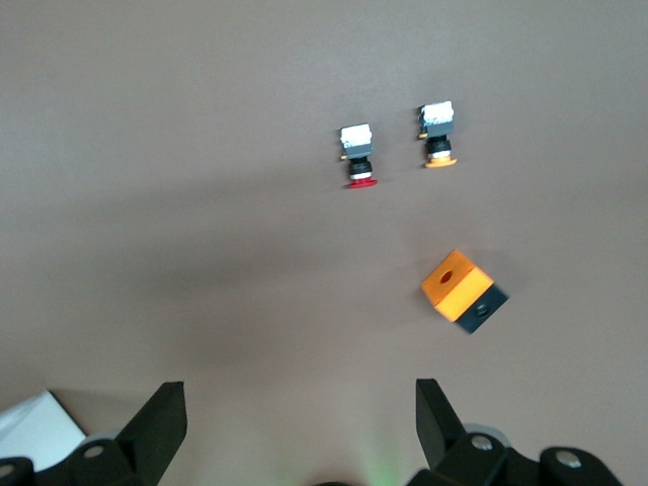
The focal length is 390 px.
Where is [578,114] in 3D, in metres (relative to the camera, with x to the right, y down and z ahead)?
(0.324, -0.167, 0.498)

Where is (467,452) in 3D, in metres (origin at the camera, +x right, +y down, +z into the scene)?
(0.037, 0.054, 0.101)

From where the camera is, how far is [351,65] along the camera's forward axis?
1.552ft

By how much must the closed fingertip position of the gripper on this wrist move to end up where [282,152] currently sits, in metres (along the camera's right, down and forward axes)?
(-0.045, -0.178, 0.338)

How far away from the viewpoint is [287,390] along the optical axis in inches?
23.92

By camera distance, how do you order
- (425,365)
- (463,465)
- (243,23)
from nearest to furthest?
(463,465), (243,23), (425,365)

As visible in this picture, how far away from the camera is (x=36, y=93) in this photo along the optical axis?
0.47m

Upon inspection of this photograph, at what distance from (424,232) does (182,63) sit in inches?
14.74

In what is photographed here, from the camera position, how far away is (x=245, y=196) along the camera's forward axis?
0.52 meters

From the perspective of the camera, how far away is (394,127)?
0.50 m

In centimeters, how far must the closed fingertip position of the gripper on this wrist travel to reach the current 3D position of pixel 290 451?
55.7

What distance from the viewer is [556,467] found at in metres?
0.09

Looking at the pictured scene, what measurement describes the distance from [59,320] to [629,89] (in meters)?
0.83

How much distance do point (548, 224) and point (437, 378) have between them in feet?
0.92

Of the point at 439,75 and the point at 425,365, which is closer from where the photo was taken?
the point at 439,75

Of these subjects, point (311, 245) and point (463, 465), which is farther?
point (311, 245)

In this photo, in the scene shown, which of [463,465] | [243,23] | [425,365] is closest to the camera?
[463,465]

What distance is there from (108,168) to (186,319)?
0.755 feet

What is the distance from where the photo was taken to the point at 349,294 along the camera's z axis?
0.56 meters

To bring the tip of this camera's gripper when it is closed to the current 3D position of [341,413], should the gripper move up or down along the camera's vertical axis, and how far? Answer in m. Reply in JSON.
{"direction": "down", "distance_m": 0.210}

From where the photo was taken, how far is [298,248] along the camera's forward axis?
1.772 ft

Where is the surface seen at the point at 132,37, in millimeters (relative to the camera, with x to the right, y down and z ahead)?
(-229, -244, 458)

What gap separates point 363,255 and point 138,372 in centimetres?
38.3

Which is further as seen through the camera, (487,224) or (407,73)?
(487,224)

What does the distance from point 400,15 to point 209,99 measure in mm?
250

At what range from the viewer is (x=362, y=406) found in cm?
62.1

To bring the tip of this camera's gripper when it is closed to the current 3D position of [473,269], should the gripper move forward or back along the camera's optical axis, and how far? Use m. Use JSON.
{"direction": "forward", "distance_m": 0.317}
